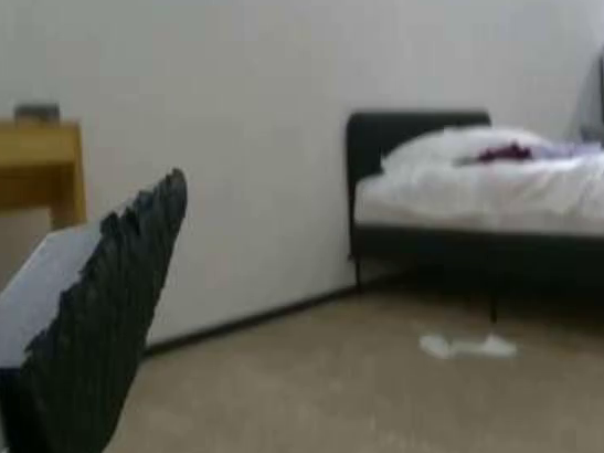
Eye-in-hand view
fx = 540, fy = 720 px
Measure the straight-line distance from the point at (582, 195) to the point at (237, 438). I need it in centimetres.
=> My estimate is 146.6 centimetres.
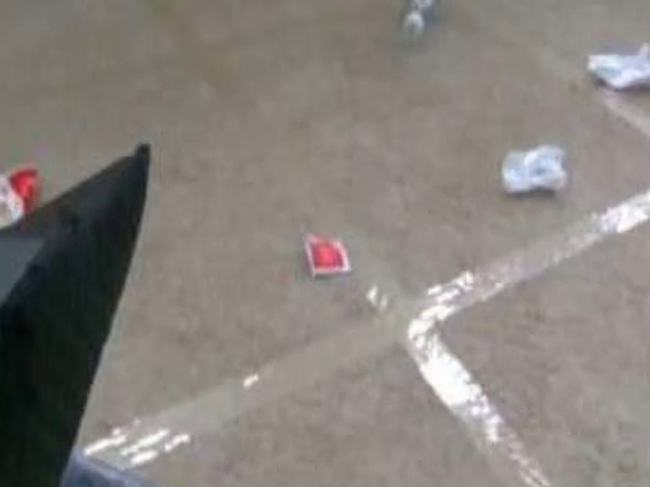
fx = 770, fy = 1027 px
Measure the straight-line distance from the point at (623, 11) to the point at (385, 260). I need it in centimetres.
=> My estimate is 84.7 centimetres.
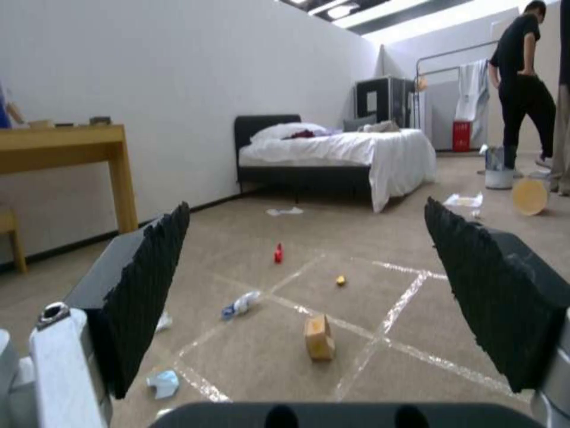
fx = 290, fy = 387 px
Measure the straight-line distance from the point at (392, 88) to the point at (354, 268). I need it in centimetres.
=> My estimate is 494.2 centimetres.
